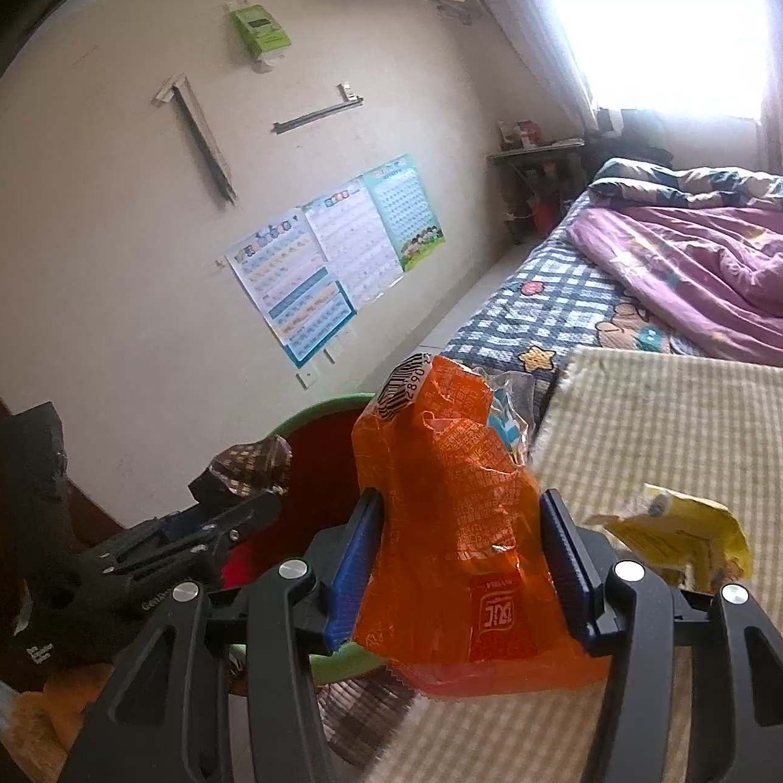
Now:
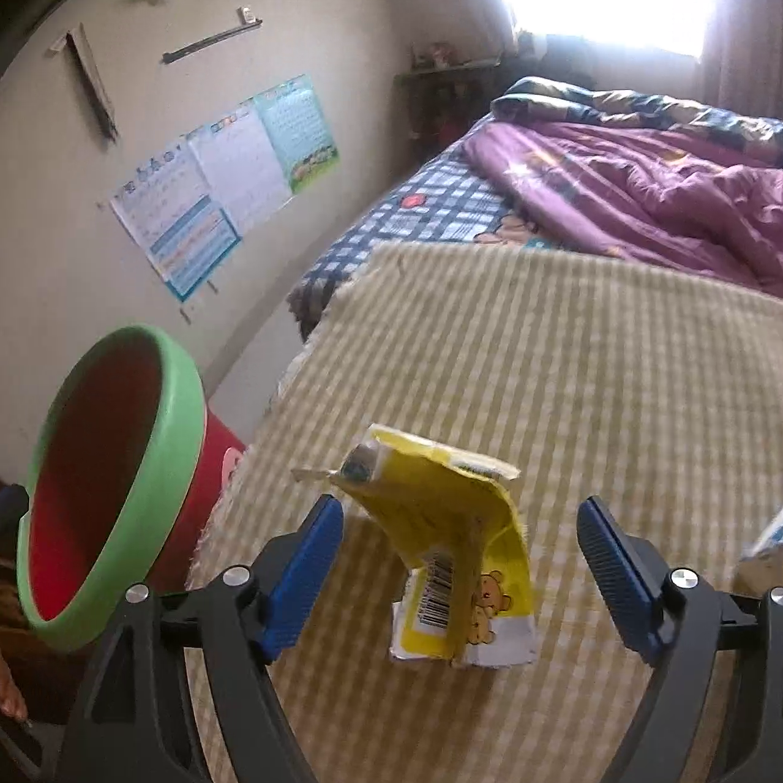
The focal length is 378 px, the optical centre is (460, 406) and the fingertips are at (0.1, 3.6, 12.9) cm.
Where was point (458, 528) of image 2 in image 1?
[693, 548]
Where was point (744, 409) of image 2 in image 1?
out of view
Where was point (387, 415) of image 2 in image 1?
[625, 482]
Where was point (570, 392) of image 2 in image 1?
[737, 461]
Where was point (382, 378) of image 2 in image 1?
[615, 455]
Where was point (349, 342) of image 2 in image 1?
[581, 427]
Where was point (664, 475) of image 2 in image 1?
out of view
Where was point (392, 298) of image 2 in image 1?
[604, 395]
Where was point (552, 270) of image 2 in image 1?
[712, 374]
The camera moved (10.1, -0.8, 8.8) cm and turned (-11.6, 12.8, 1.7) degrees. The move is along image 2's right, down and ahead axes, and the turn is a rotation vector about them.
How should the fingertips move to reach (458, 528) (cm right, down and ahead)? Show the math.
Same point in image 1: (693, 548)
Lens distortion: too large to triangulate
Depth: about 12.5 cm
Right of the camera: about -0.1 cm
Down from the camera: about 4.2 cm
From the fingertips = (right, down, depth) - fingertips = (-0.1, 4.2, 12.5) - (0.1, 3.6, 12.9) = (-0.2, 0.6, -0.4) cm
Would the fingertips close on that exact spot? yes
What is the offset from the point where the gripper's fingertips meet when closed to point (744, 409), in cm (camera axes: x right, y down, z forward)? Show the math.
Same point in image 1: out of view, so can't triangulate
Depth: about 16.2 cm
Right of the camera: about 15.4 cm
Down from the camera: about 0.2 cm
From the fingertips = (right, down, depth) - fingertips = (15.4, 0.2, 16.2) - (0.1, 3.6, 12.9) = (15.3, -3.4, 3.3) cm
Would the fingertips close on that exact spot? no
